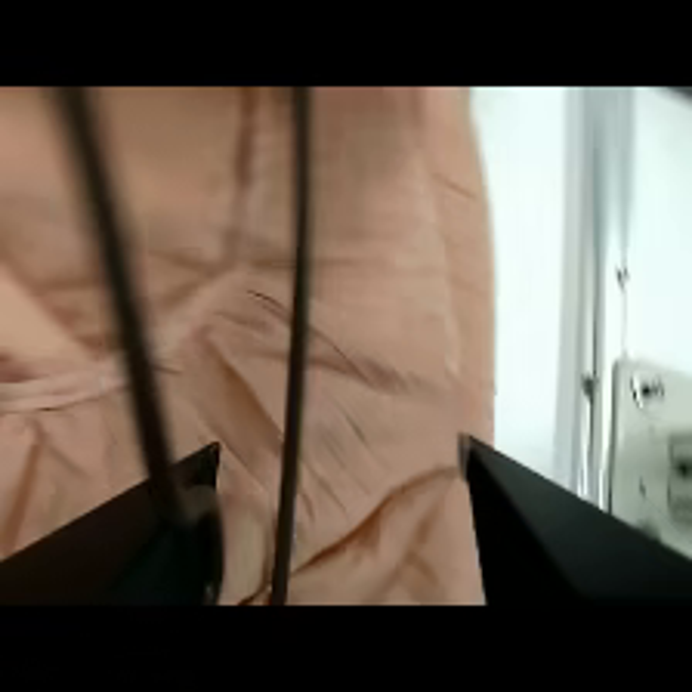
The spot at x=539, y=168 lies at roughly 36.6 centimetres from the camera.
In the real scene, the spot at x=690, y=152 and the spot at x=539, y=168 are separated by 11.8 centimetres, point to point.
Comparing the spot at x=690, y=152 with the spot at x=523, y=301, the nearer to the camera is the spot at x=523, y=301.
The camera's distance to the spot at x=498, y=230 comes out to 34.8 centimetres.
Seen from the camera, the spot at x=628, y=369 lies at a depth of 35.8 centimetres.
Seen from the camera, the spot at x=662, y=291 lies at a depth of 38.9 centimetres.
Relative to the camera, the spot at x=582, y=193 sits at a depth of 37.7 centimetres.
